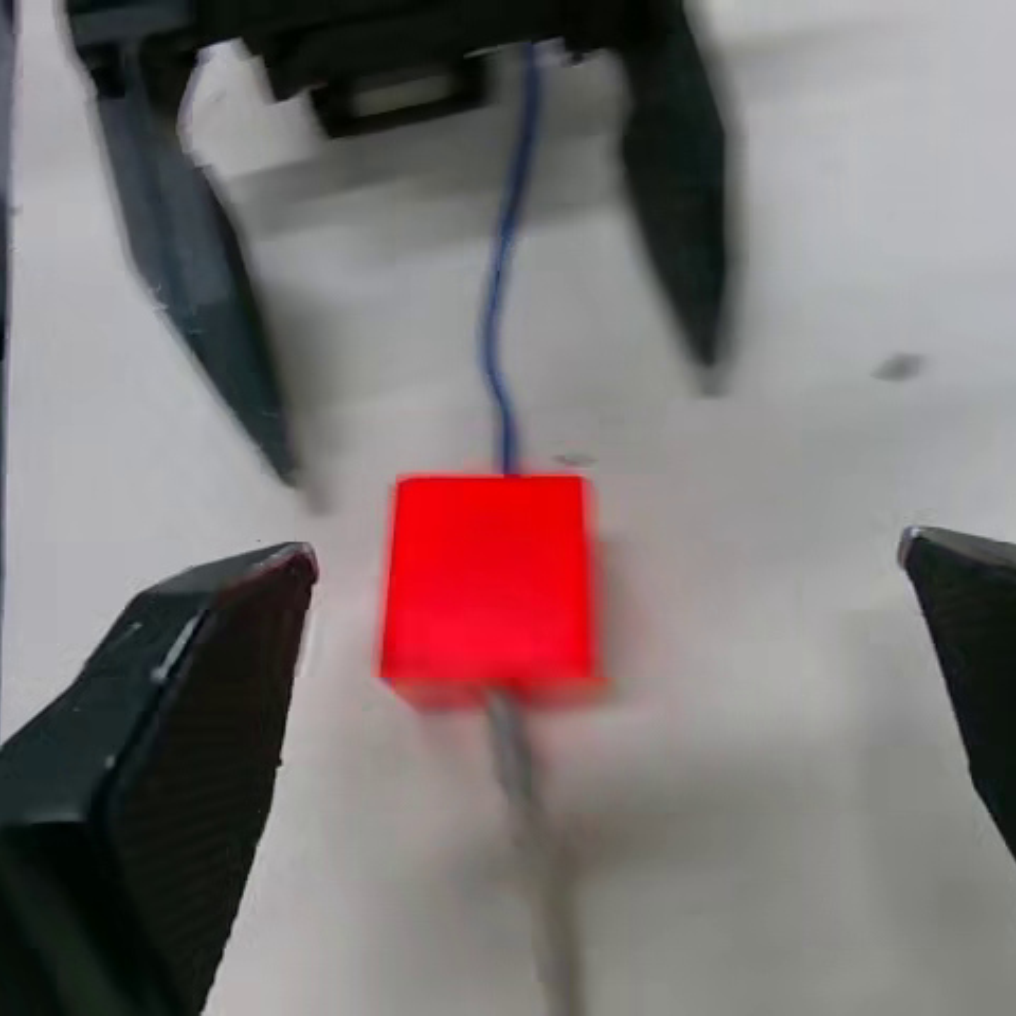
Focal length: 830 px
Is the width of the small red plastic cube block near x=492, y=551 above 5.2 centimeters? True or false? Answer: false
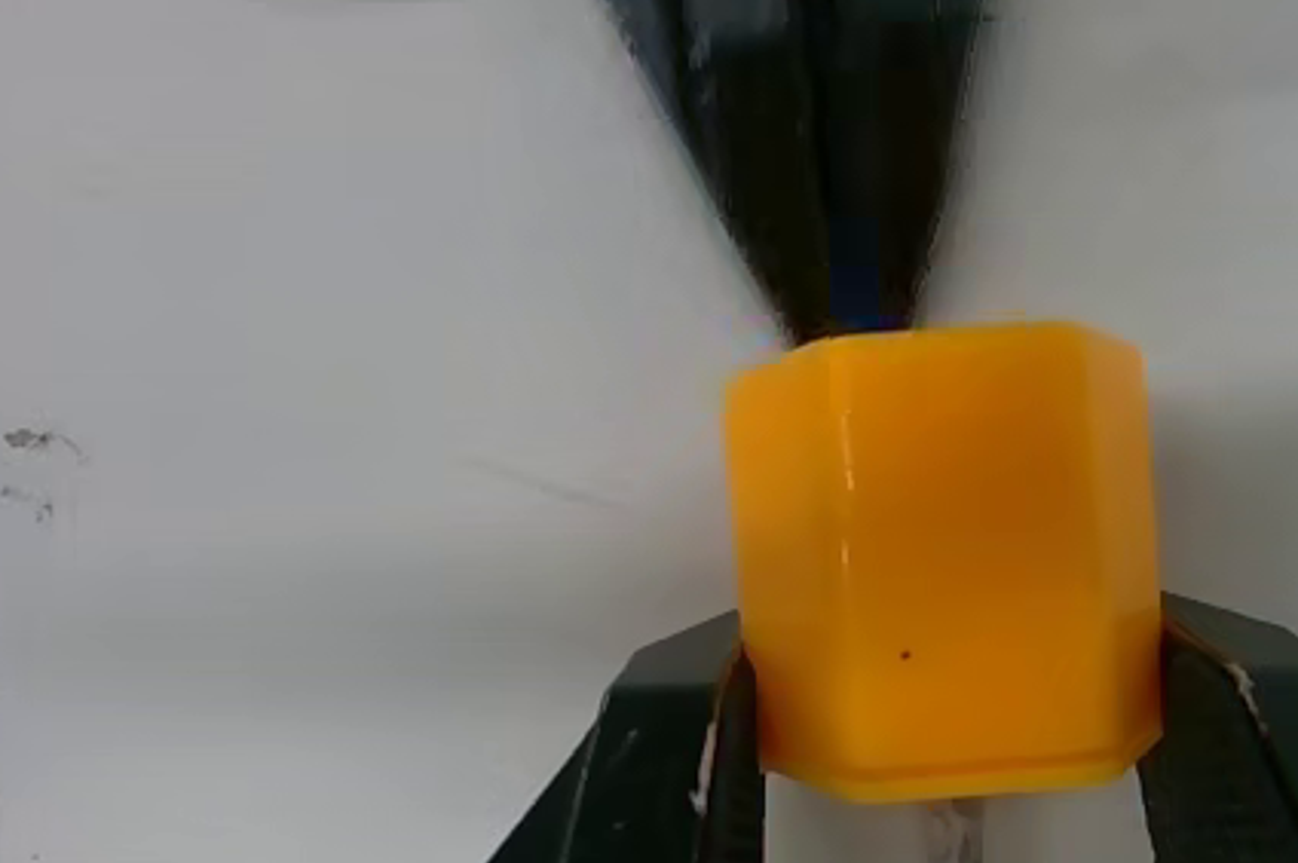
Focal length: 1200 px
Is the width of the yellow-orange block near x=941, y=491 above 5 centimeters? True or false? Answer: false
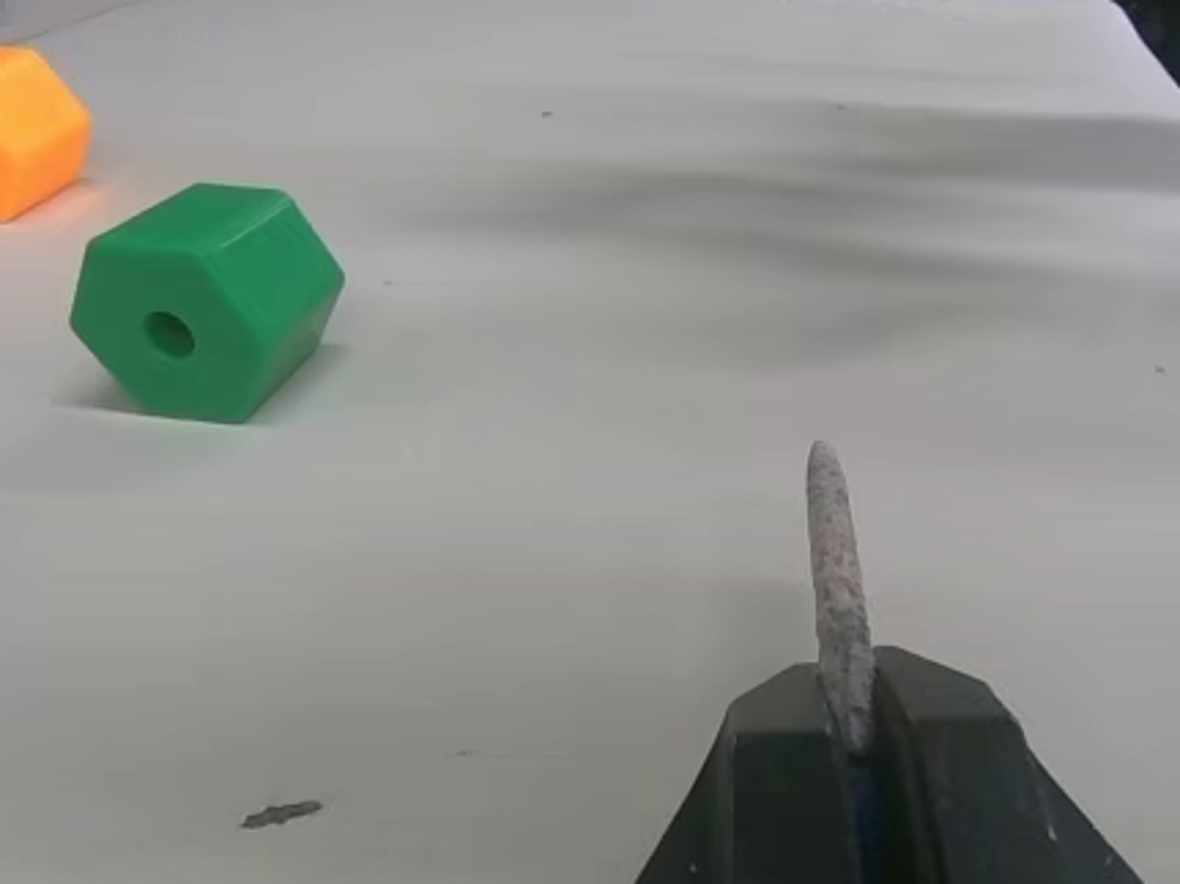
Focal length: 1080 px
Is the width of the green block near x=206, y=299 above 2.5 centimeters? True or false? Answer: true
